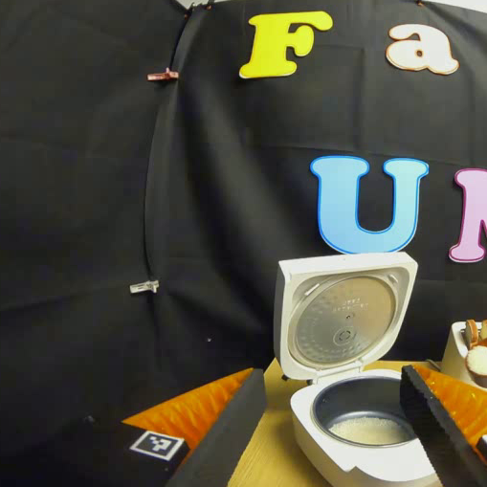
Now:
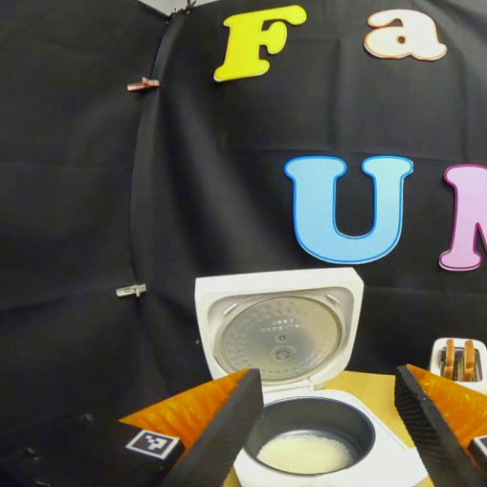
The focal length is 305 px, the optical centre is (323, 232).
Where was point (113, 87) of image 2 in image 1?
[134, 75]
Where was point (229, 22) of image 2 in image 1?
[254, 21]
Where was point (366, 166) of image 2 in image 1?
[387, 166]
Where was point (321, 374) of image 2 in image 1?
[370, 355]
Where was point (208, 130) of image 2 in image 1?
[230, 125]
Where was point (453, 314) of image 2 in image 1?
[460, 301]
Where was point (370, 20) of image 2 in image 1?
[391, 32]
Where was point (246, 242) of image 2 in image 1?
[268, 237]
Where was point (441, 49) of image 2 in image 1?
[454, 64]
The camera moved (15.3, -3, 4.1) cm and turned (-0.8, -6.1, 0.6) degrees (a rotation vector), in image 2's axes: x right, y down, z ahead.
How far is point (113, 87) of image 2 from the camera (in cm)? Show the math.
Same point in image 1: (134, 75)
Lens distortion: too large to triangulate
Estimated depth ~ 67.7 cm
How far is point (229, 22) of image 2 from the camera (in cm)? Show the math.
Same point in image 1: (254, 21)
Lens distortion: too large to triangulate
Estimated depth ~ 76.8 cm
